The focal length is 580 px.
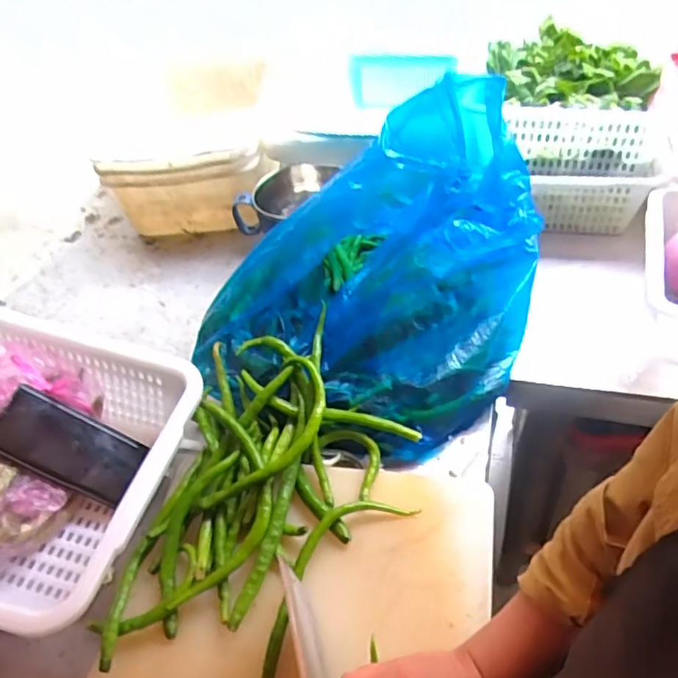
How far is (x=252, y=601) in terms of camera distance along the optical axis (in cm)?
51.2

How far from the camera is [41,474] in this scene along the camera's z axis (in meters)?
0.60

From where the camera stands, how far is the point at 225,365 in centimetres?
68.7

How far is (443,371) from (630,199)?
1.363ft

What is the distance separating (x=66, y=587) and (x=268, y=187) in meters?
0.62

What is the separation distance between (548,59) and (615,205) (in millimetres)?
288

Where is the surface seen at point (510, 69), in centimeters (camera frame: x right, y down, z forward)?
(29.1, -45.5, 98.9)

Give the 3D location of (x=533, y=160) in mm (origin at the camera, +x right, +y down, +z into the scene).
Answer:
(277, -253, 823)

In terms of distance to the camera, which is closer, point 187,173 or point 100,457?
point 100,457

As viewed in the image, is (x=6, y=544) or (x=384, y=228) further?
(x=384, y=228)

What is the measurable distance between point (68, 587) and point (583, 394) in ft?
1.97

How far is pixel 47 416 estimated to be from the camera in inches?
25.06

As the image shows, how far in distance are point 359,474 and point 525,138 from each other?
522mm

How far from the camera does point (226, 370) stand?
679 mm

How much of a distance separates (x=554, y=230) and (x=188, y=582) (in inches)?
27.59

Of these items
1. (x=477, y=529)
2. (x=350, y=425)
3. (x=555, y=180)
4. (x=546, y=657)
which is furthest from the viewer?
(x=555, y=180)

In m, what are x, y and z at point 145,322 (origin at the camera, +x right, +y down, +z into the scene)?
(-0.287, -0.024, 0.880)

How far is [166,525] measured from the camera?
0.57m

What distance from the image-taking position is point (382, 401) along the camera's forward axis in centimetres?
64.6

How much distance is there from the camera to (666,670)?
202 millimetres

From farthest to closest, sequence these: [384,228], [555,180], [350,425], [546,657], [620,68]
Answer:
1. [620,68]
2. [555,180]
3. [384,228]
4. [350,425]
5. [546,657]

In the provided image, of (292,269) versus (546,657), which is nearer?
(546,657)

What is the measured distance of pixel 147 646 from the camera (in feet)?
1.68
